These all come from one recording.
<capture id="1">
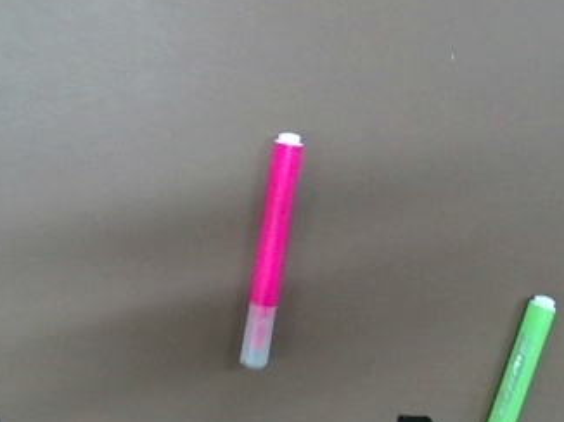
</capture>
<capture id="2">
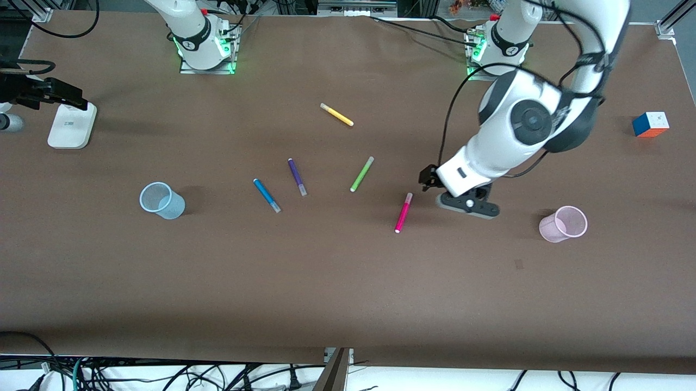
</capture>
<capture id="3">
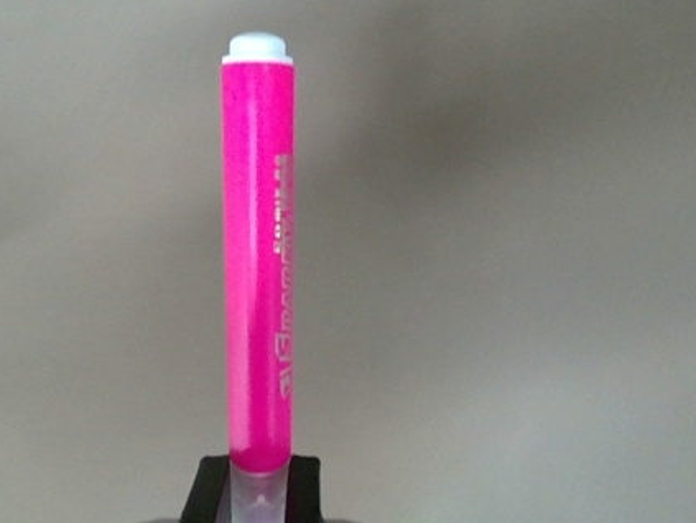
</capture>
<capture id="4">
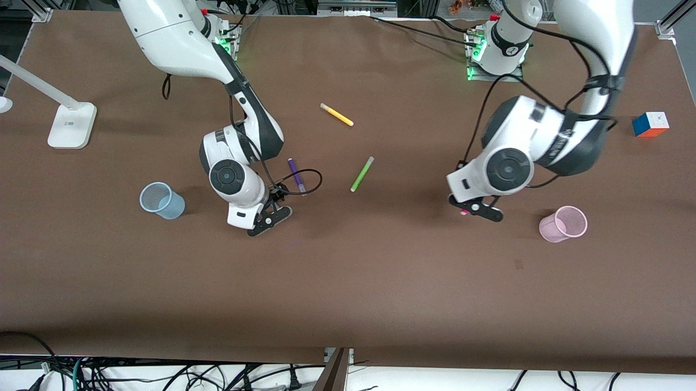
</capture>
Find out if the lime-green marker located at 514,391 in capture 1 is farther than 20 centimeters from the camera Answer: Yes
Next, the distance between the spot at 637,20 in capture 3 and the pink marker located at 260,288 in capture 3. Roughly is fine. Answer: Approx. 24 centimeters
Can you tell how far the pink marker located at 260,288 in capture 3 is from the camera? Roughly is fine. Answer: Approx. 13 centimeters
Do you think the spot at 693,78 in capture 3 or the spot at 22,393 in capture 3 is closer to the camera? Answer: The spot at 693,78 in capture 3
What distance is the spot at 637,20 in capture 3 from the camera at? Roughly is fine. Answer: Approx. 29 centimeters
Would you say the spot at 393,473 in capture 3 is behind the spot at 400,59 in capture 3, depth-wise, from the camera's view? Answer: Yes
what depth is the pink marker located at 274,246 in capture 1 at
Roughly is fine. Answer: Approx. 37 centimeters
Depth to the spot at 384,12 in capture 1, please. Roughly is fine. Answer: Approx. 38 centimeters
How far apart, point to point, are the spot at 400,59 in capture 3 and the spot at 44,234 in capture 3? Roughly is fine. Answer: Approx. 21 centimeters
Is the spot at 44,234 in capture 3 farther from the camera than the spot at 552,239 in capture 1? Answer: No
